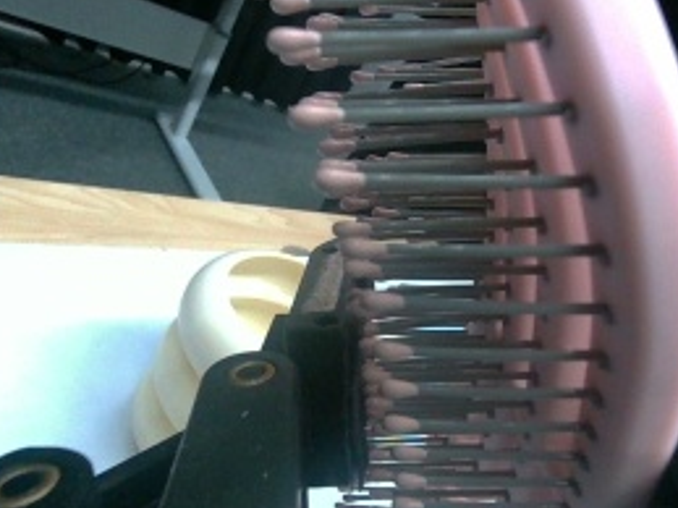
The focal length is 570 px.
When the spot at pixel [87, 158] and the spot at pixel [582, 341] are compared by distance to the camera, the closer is the spot at pixel [582, 341].
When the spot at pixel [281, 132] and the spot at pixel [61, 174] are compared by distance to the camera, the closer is the spot at pixel [61, 174].
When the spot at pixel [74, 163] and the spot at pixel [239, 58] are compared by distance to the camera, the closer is the spot at pixel [74, 163].
